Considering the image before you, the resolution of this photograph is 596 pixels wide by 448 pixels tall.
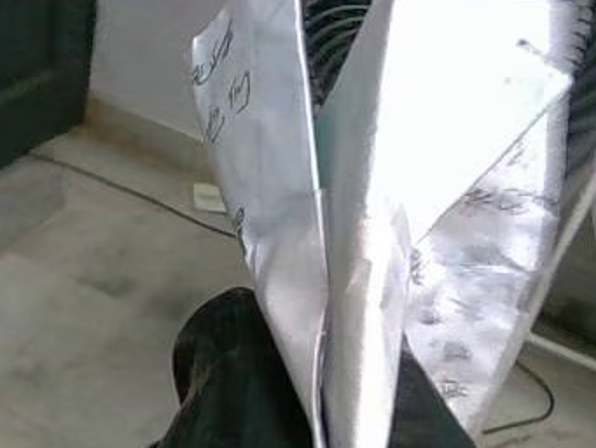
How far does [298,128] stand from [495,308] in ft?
0.168

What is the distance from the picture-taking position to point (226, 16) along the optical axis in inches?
3.48

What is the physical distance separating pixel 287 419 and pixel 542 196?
0.060m

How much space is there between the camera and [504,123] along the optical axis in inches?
3.35

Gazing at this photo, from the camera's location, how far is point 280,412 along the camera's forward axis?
0.199ft

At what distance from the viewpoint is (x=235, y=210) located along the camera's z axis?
0.264 feet

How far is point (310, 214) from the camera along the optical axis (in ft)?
0.224

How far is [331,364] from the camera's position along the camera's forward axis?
60 millimetres

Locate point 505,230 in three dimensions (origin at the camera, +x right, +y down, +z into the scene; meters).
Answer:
(0.030, 0.001, 0.105)

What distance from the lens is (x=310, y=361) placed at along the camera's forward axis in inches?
2.39

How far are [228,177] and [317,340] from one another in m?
0.030

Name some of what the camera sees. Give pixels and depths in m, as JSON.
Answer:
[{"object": "creased silvery wrapper", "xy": [376, 256], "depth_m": 0.062}]

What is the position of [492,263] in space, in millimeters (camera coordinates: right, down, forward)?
(28, 6, 106)

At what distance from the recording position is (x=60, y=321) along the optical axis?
1.083m

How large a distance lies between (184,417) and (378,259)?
2.3cm
